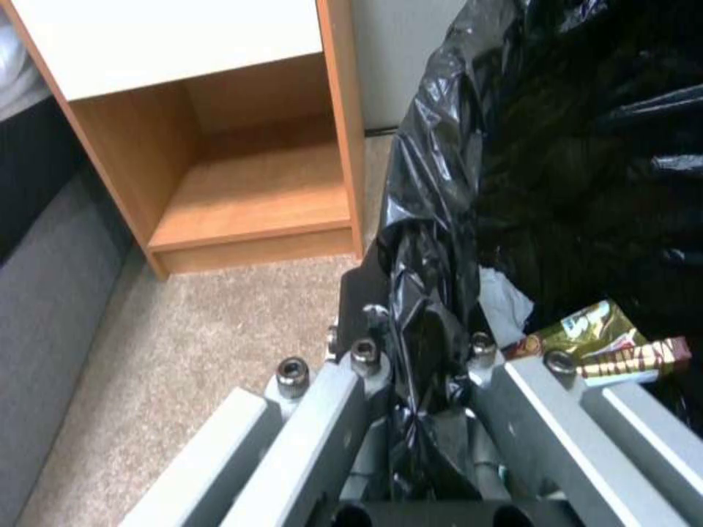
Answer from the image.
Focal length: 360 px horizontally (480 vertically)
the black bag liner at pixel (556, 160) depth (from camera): 22.6 cm.
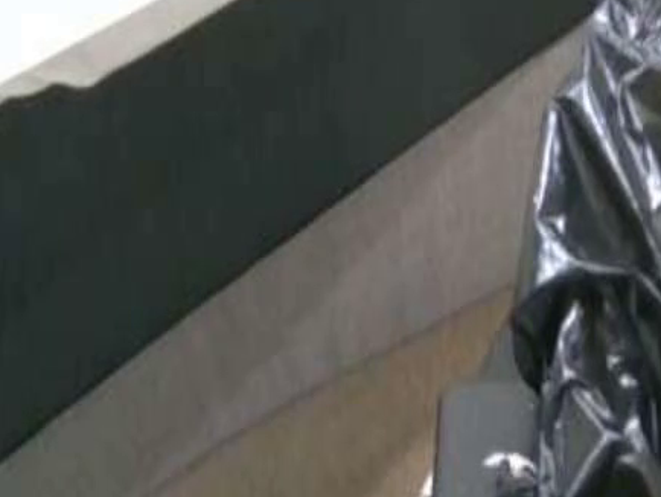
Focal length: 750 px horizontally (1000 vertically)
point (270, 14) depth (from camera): 34.2 cm.
